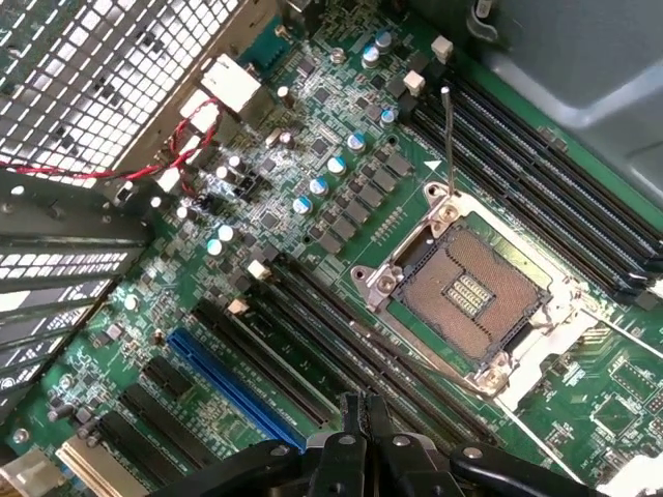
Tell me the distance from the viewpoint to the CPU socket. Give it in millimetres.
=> In camera coordinates, the CPU socket has a depth of 203 mm.
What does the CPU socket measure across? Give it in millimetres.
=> Width-wise, the CPU socket comes in at 59 mm.
